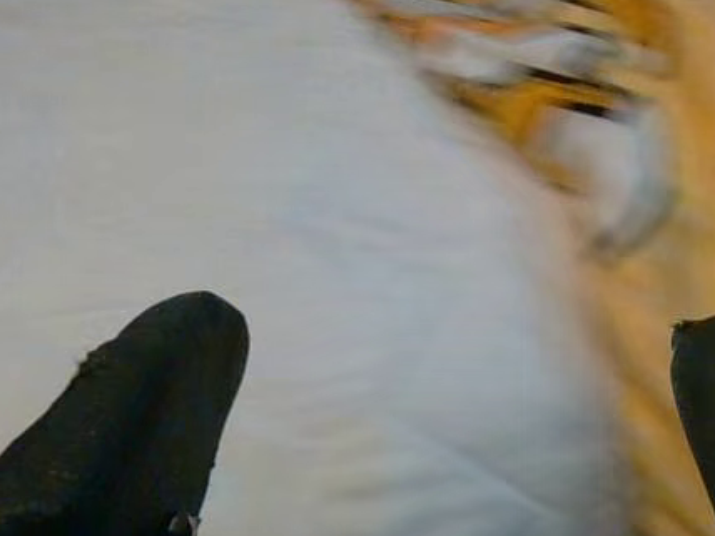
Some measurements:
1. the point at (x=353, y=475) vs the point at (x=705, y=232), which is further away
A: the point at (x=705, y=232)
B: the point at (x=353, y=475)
A
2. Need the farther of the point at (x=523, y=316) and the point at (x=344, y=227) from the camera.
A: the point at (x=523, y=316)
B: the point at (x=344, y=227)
B
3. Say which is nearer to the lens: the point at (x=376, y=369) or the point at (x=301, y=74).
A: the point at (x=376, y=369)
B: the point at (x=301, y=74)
A
